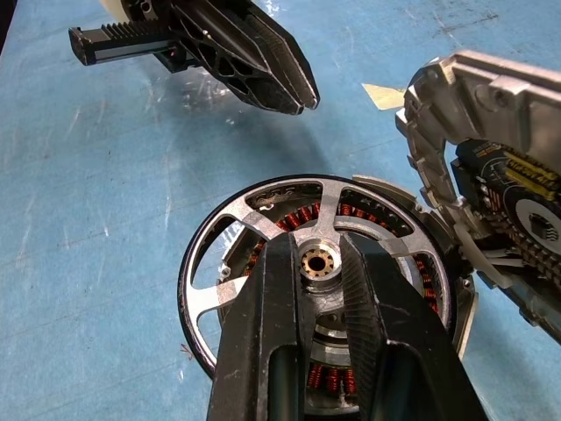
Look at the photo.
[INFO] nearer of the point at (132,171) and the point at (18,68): The point at (132,171)
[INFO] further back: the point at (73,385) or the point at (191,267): The point at (73,385)
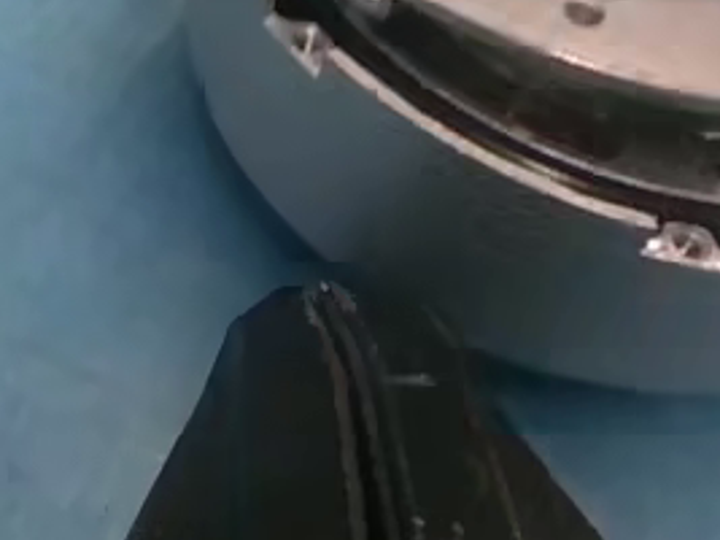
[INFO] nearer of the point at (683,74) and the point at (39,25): The point at (683,74)
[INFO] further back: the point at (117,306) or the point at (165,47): The point at (165,47)
